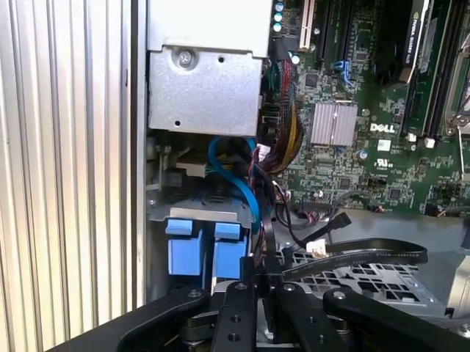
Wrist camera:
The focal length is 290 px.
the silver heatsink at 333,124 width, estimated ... 0.042m
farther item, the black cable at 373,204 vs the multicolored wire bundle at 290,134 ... the black cable
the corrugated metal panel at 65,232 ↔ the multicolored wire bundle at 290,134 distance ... 0.305m
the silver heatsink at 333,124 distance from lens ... 0.299m
